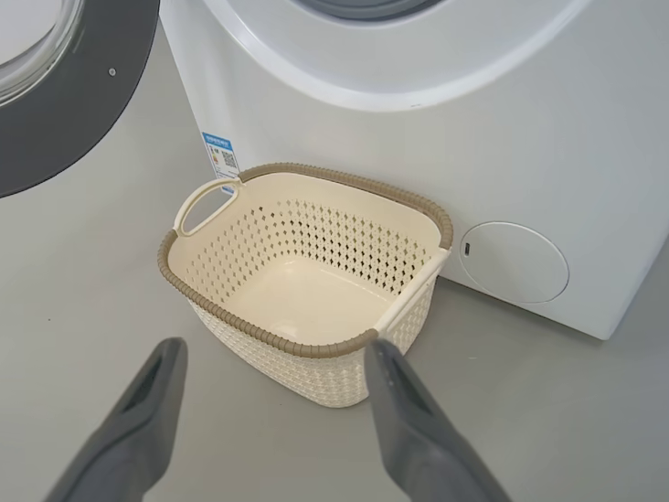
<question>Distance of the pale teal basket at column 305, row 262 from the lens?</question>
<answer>I can't spot any pale teal basket.</answer>
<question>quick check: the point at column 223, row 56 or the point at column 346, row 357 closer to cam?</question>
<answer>The point at column 346, row 357 is closest.</answer>
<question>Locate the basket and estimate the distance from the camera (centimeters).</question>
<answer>column 315, row 380, 36.4 centimetres</answer>
